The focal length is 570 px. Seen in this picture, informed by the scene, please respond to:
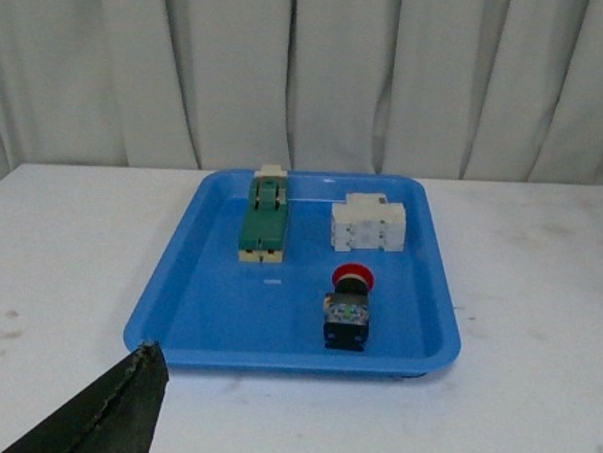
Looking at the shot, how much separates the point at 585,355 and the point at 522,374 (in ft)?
0.209

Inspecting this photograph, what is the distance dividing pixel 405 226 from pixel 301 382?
0.706 ft

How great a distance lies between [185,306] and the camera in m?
0.518

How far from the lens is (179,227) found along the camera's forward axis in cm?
58.0

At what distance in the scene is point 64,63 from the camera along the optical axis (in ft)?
2.245

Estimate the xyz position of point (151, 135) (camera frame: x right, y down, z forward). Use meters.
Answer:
(-0.185, -0.112, 0.712)

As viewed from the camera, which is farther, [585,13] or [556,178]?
[556,178]

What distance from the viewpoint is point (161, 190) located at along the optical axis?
2.328 ft

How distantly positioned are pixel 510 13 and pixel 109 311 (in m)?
0.508

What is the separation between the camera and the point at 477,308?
0.513 m

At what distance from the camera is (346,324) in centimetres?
45.1

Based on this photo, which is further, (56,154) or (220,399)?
(56,154)

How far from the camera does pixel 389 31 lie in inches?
24.58

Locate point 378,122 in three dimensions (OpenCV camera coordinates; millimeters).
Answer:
(95, -128, 698)

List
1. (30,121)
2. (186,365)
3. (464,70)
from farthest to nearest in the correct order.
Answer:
1. (30,121)
2. (464,70)
3. (186,365)

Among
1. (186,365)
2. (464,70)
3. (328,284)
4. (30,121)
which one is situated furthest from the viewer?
(30,121)

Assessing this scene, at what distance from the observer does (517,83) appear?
2.122ft

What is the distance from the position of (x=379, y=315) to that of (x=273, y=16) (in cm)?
34.8

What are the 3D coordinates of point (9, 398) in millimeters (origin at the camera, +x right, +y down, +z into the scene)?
(-218, 129, 433)

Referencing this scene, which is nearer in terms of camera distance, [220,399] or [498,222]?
[220,399]

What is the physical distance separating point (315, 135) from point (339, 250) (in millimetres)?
174

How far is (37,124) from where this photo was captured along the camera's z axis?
0.732 metres

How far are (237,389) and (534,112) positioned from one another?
0.482 metres
